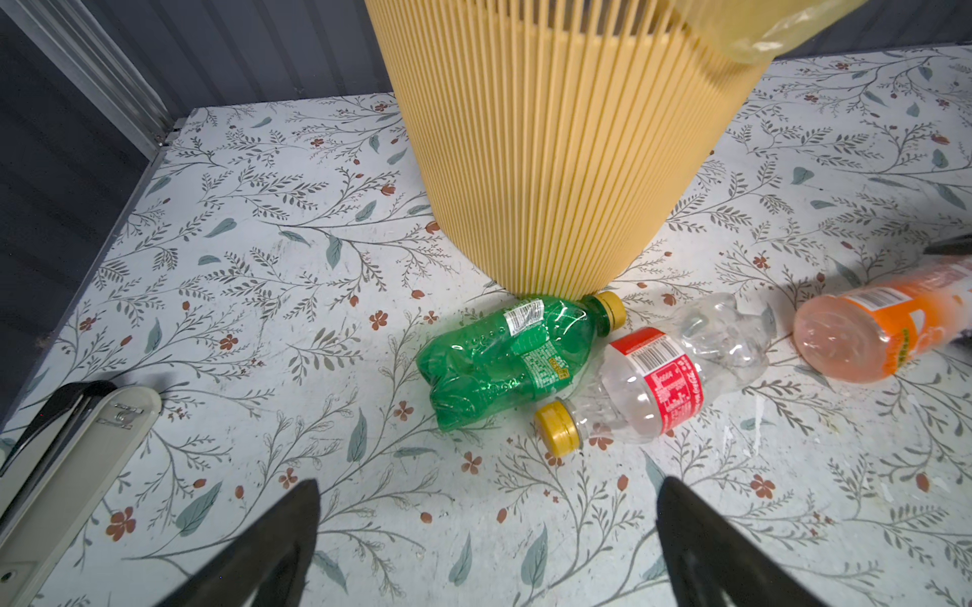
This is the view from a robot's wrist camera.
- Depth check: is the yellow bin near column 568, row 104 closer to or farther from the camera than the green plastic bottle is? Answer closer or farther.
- Closer.
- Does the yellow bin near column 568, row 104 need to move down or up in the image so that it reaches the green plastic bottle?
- Down.
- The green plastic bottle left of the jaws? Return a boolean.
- False
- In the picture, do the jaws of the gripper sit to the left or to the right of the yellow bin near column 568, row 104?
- Left.
